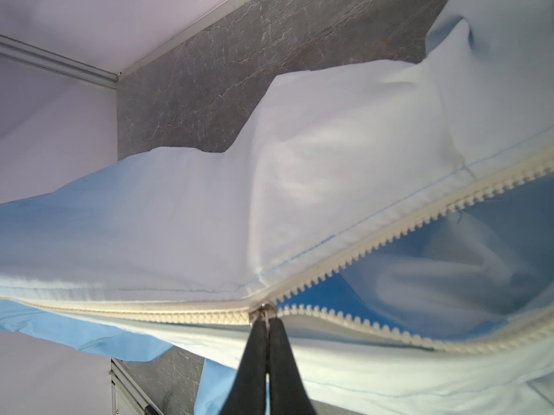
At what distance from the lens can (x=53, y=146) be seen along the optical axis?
0.519 m

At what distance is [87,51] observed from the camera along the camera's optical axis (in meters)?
0.480

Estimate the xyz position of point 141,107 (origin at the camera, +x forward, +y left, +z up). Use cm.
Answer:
(49.0, 29.9, 20.8)

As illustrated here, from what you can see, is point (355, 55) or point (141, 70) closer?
point (355, 55)

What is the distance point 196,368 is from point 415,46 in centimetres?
53.0

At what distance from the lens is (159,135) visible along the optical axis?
0.452m

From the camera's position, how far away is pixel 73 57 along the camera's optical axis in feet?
1.647

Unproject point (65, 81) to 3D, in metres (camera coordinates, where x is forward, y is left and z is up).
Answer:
(0.519, 0.505, 0.282)

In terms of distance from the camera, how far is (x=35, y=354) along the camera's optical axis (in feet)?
1.726

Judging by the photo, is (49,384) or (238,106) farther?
(49,384)

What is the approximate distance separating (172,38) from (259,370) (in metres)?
0.520

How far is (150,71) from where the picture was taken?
461 mm

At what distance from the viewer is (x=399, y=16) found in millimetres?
212

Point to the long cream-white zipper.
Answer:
(181, 315)

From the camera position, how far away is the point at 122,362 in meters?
0.617

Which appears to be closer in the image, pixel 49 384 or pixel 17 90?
pixel 17 90

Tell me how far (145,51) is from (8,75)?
28.7 cm

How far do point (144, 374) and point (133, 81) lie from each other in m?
0.637
